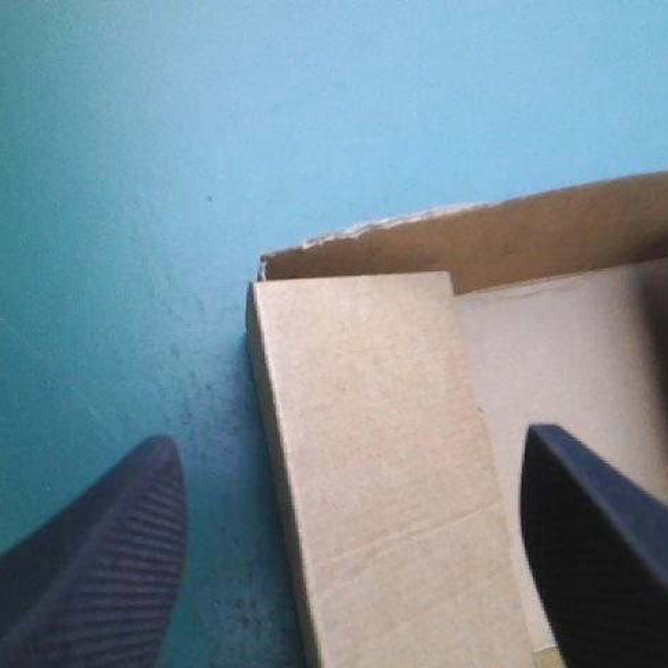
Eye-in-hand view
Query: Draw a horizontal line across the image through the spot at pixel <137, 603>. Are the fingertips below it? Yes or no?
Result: No.
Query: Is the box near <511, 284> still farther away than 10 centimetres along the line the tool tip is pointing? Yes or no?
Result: Yes.
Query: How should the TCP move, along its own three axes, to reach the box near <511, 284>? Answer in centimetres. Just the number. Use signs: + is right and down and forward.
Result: (9.0, 5.3, 25.0)
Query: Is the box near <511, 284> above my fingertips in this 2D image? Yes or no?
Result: Yes.
